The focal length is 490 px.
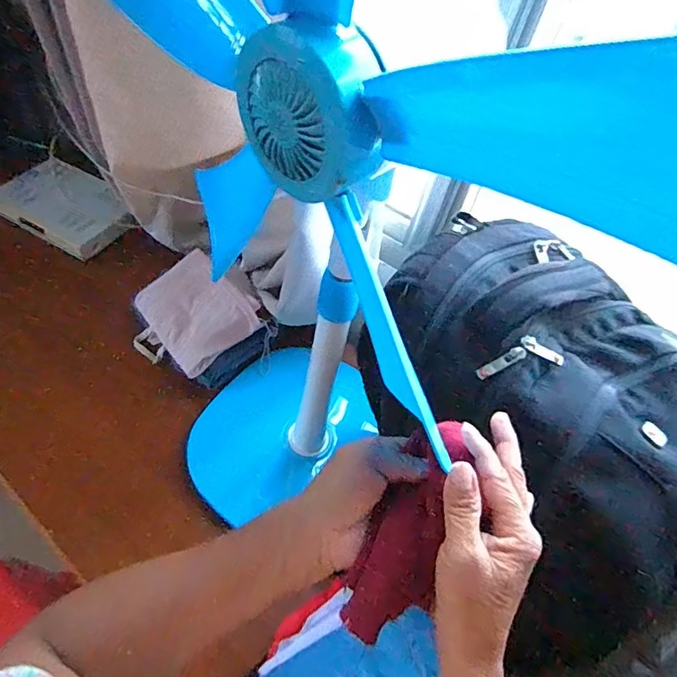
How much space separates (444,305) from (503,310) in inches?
2.09

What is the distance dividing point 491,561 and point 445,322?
0.734 feet

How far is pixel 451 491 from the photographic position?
12.54 inches

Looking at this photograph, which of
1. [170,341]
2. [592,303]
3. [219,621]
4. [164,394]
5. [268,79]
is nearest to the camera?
[268,79]

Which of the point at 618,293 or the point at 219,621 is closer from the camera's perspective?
the point at 219,621

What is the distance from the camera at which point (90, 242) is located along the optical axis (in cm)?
93.5

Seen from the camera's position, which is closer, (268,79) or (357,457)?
(268,79)

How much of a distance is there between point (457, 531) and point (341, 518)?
0.073 metres

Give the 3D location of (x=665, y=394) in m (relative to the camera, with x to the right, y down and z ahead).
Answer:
(0.302, 0.050, 0.496)

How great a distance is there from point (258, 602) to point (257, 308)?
501 mm

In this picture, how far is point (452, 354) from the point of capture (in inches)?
18.40

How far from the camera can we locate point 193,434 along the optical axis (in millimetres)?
714

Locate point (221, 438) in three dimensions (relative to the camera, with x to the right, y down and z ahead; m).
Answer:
(-0.176, 0.146, 0.720)

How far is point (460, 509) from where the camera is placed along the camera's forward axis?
0.313m

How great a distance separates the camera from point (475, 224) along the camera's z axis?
1.726ft

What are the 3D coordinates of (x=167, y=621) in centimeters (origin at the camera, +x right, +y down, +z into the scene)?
(-11.3, 18.6, 32.2)

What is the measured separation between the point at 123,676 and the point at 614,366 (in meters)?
0.481

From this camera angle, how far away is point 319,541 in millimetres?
328

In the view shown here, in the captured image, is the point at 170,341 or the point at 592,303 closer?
the point at 592,303

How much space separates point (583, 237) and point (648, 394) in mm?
514

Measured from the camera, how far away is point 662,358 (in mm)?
509

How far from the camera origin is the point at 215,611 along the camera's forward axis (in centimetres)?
32.5

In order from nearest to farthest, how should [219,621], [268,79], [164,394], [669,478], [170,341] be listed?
[268,79]
[219,621]
[669,478]
[170,341]
[164,394]
